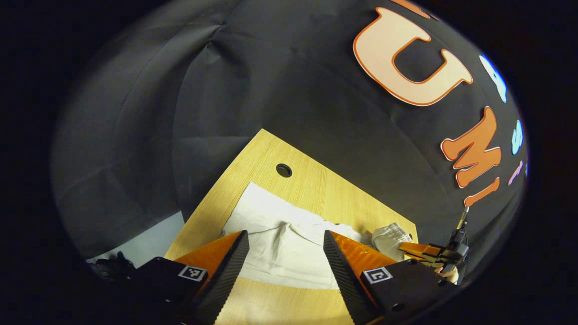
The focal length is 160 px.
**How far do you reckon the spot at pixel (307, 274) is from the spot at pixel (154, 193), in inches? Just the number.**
21.8

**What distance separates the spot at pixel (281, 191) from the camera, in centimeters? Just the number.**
42.9

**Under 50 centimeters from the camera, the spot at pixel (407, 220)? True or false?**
false

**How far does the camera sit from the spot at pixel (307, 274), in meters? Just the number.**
0.274

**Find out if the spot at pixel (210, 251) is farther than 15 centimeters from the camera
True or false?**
false

